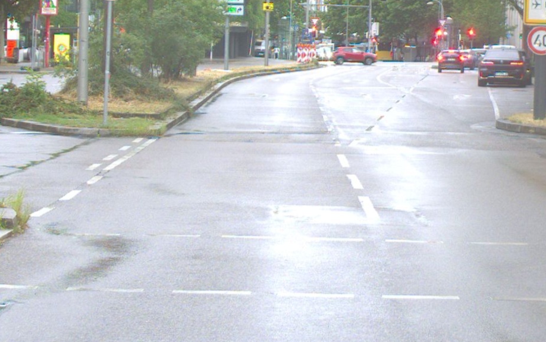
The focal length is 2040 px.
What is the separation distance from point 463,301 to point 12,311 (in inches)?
121

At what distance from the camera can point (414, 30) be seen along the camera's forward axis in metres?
42.8

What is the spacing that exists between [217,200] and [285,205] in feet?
3.59

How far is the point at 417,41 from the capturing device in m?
42.9

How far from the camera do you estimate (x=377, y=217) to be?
791 inches

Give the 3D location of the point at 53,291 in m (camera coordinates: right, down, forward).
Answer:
(-1.44, 0.78, 13.40)

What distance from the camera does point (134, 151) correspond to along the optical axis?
32683 millimetres

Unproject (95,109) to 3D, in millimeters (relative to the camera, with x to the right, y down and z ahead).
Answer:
(-3755, -1293, 43096)

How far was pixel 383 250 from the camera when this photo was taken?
16792mm

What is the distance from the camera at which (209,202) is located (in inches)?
870

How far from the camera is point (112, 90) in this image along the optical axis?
4917cm

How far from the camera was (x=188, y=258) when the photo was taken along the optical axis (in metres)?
15.8

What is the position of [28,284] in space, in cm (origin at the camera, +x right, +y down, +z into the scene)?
(-166, 76, 1390)

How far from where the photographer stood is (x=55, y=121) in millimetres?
40369
